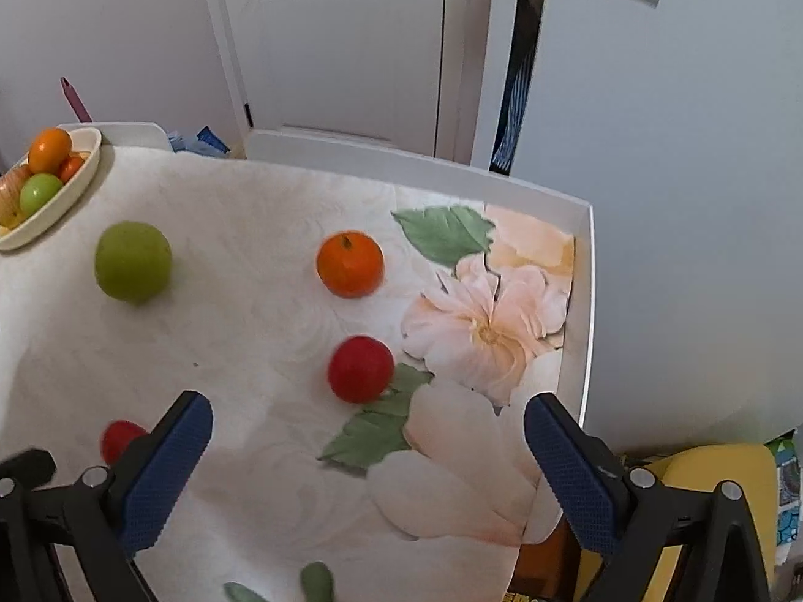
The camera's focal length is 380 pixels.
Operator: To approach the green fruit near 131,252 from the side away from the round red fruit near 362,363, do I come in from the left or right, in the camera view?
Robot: left
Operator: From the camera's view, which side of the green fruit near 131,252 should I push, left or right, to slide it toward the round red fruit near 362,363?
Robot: left
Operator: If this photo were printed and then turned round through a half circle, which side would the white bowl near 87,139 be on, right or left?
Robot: right
